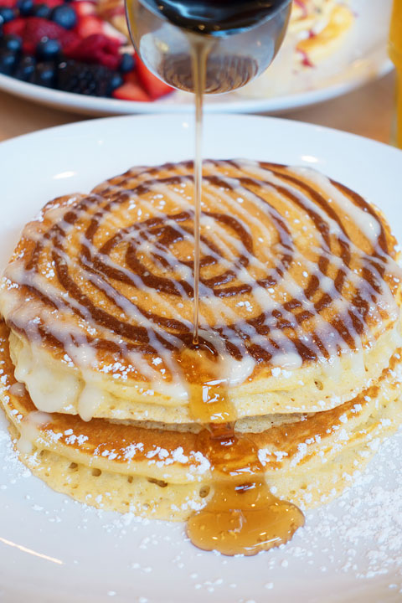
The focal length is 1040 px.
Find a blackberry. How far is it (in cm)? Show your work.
Pixel: (84, 78)
Edge pixels: (57, 74), (110, 82)
Size in pixels = √((110 - 57)² + (82 - 74)²) = 54 px
Physical size ≈ 2.4 cm
Depth = focal length · physical size / size in pixels = 1040 · 2.4 / 54 = 46.2 cm
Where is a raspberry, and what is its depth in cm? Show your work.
Pixel: (45, 31)
Edge pixels: (19, 33), (79, 38)
Size in pixels = √((79 - 19)² + (38 - 33)²) = 60 px
Physical size ≈ 2.9 cm
Depth = focal length · physical size / size in pixels = 1040 · 2.9 / 60 = 50.3 cm
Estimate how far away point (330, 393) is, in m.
0.314
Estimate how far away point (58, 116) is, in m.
0.455
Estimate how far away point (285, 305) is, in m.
0.324
